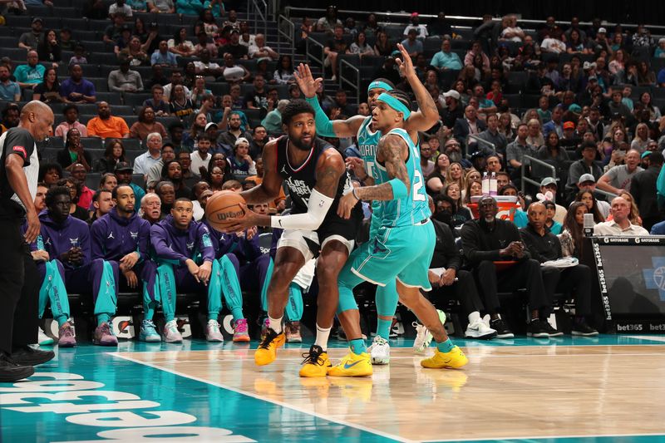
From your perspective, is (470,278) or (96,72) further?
(96,72)

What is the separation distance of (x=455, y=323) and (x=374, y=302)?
3.16ft

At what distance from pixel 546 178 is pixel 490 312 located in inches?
170

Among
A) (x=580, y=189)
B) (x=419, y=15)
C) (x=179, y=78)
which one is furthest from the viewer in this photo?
(x=419, y=15)

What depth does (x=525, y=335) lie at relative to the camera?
33.1ft

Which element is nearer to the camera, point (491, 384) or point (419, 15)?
point (491, 384)

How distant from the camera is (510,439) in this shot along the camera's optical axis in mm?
4055

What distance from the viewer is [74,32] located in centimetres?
1636

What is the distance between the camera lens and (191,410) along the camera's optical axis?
15.5 ft

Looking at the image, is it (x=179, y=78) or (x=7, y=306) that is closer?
(x=7, y=306)

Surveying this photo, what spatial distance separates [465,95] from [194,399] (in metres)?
13.3

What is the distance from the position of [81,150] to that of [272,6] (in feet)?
28.5

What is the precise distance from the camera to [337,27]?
61.9 feet

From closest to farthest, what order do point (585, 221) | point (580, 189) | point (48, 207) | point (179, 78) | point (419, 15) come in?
point (48, 207), point (585, 221), point (580, 189), point (179, 78), point (419, 15)

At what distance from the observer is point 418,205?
639 cm

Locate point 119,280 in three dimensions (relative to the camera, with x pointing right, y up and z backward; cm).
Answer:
(-205, -57, -902)

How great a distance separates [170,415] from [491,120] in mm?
11905

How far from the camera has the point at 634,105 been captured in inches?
731

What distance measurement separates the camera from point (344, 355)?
25.1 feet

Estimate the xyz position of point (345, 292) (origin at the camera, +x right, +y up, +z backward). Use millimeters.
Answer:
(89, -486, -6453)

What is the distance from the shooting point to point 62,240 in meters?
8.77

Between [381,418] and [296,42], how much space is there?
49.8ft

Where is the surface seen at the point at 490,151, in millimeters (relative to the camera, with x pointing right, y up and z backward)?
(2540, 1126, -15133)
